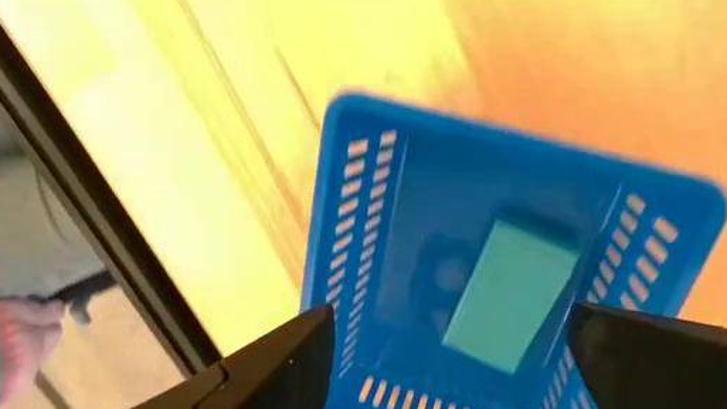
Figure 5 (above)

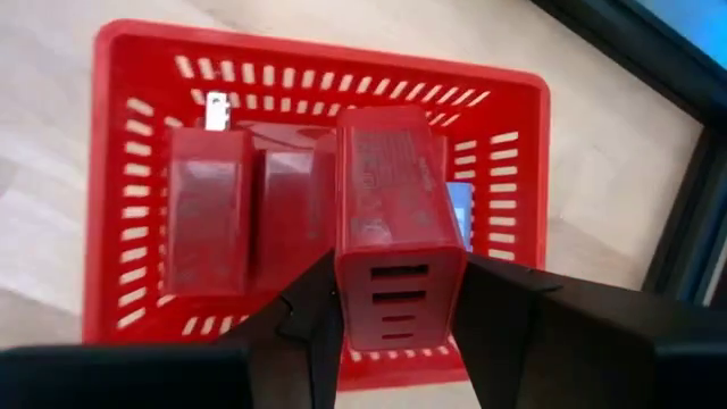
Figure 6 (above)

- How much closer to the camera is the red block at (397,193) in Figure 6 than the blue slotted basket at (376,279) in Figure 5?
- 12.7 cm
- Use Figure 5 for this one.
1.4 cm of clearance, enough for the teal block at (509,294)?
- no
